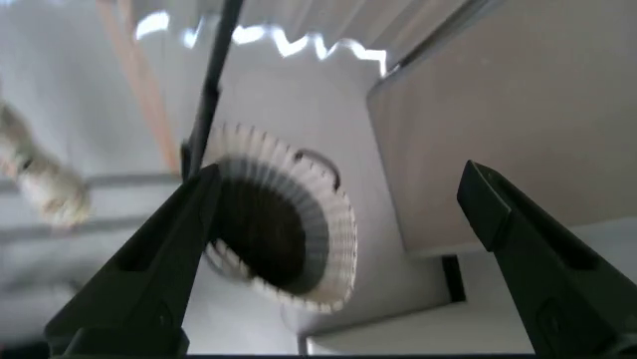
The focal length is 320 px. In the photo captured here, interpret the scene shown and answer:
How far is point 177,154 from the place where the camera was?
113.5cm

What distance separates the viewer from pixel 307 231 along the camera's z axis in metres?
1.089

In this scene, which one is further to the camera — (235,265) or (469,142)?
(469,142)

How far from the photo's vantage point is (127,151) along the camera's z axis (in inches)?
42.00

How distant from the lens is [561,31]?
35.58 inches

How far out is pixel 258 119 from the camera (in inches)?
51.08

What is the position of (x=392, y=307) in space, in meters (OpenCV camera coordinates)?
(0.336, 0.572, 1.407)

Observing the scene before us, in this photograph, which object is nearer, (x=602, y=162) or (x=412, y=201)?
(x=602, y=162)

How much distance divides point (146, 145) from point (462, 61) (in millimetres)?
1154

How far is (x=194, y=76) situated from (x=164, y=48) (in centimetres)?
13.5

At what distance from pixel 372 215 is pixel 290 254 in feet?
1.563

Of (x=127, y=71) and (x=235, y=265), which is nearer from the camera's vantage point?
(x=235, y=265)

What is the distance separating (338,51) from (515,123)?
2.687 ft

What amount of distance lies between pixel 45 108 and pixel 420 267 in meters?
1.565

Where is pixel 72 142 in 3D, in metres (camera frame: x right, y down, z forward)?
(-0.766, -0.109, 1.001)

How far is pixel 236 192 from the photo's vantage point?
3.658 feet

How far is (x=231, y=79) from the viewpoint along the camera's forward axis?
49.64 inches

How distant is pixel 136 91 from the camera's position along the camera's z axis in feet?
3.616

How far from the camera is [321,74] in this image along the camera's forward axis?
1450 millimetres

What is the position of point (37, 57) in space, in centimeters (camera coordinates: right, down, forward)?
(-86.2, -36.9, 98.4)

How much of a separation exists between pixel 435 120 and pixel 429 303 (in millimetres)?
852
